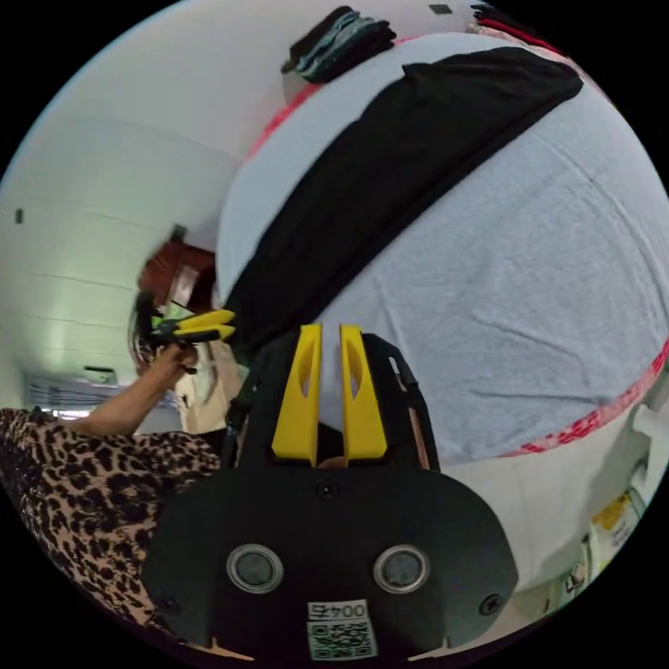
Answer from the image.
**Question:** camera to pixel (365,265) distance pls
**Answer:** Roughly 25.4 centimetres.

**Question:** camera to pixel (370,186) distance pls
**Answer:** Roughly 24.7 centimetres.

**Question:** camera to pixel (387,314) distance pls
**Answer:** Roughly 22.6 centimetres.

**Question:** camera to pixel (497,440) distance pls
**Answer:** Roughly 13.3 centimetres.

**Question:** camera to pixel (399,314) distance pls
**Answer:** Roughly 21.6 centimetres.

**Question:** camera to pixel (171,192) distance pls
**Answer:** Roughly 87.1 centimetres.

